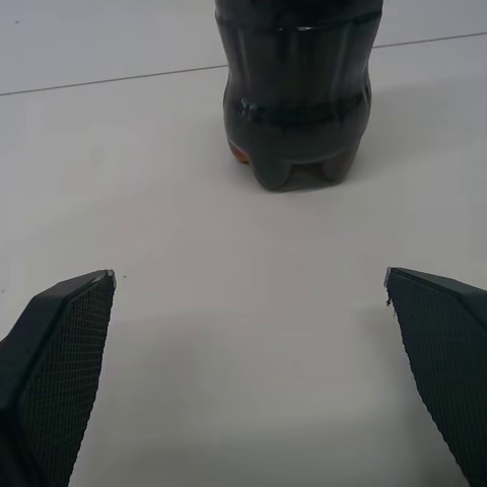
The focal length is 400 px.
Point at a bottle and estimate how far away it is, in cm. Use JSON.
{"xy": [297, 93], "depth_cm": 13.3}
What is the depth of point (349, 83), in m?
0.136
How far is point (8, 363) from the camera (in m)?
0.060
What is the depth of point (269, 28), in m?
0.115
